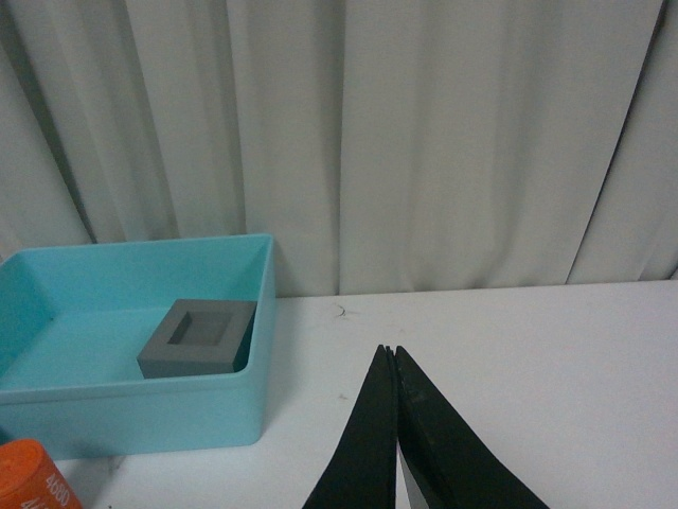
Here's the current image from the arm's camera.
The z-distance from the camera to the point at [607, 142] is 453 mm.
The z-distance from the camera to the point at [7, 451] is 300 mm.
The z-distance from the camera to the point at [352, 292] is 585 mm.
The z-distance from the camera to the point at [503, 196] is 508 mm.
